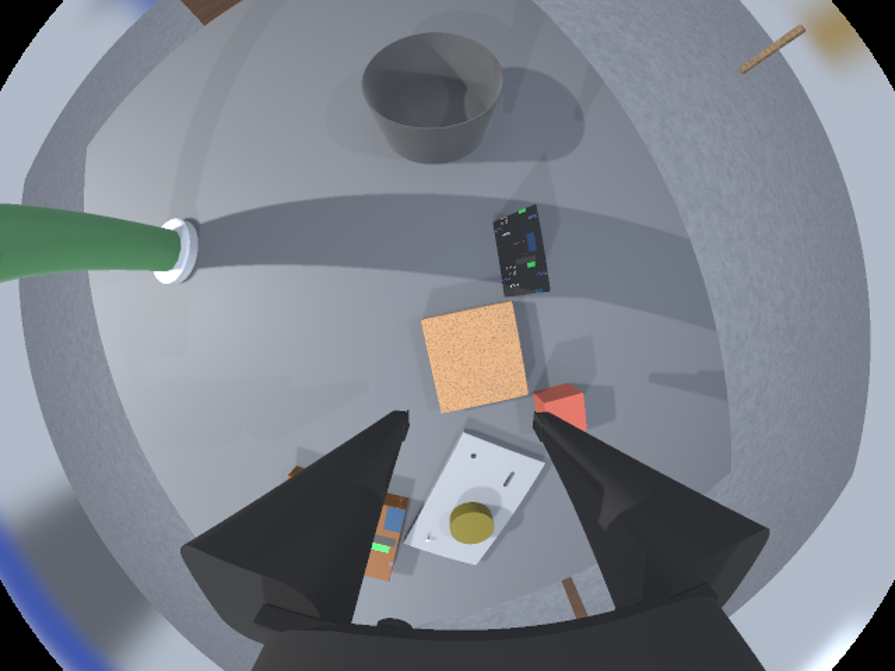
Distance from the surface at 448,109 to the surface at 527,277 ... 22.0 cm
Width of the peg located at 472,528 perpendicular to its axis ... 5.2 cm
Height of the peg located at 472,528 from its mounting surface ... 2.1 cm
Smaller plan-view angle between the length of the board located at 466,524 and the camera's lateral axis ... 66°
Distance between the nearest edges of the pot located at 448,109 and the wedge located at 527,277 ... 8.1 cm
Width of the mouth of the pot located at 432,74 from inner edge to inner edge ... 13.1 cm
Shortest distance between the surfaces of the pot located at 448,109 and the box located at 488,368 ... 16.1 cm
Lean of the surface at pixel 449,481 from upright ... 89°
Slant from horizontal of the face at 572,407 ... 0°
